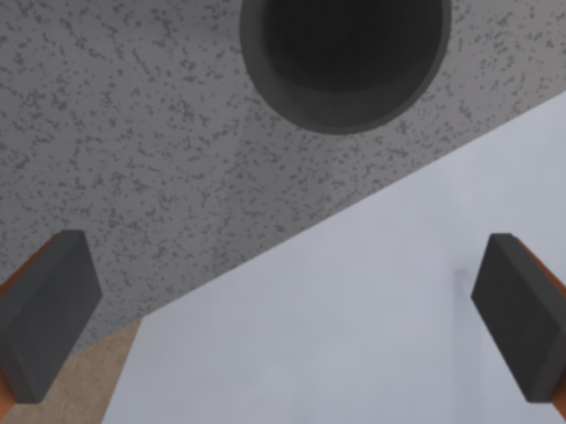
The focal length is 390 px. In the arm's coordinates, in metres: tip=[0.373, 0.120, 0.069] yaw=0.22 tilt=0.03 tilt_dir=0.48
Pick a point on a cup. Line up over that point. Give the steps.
Cup: at (345, 21)
Going straight down, the gripper lands at: (283, 102)
Gap right in the picture ≈ 0.034 m
Gap up in the picture ≈ 0.049 m
Picture right, in the arm's axes = (cos(yaw), sin(yaw)) = (cos(0.22), sin(0.22)) = (0.976, 0.218)
Picture up, in the arm's axes = (-sin(yaw), cos(yaw)) = (-0.218, 0.976)
Move = gap right × picture right + gap up × picture up = 0.034 × (0.976, 0.218) + 0.049 × (-0.218, 0.976) = (0.023, 0.055) m
New position = tip + move = (0.373, 0.120) + (0.023, 0.055) = (0.396, 0.175) m
Length of the move = √(0.023² + 0.055²) = 0.060 m
Lined up before the move (within 0.02 m)? 0.060 ≥ 0.02, so no
